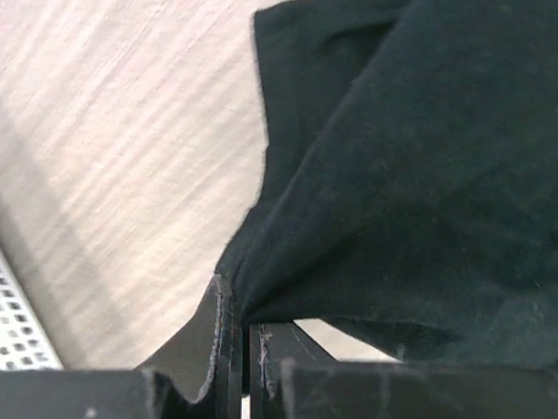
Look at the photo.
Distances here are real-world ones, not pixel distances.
- point (515, 233)–point (557, 182) distance: 0.026m
- point (105, 329) distance from point (159, 263): 0.070m
- point (67, 302) depth (from camera): 0.337m
- depth at point (515, 233): 0.203m
- point (557, 182) depth (from camera): 0.198m
- 3D distance between point (67, 302) and point (89, 244): 0.050m
- point (159, 263) depth: 0.299m
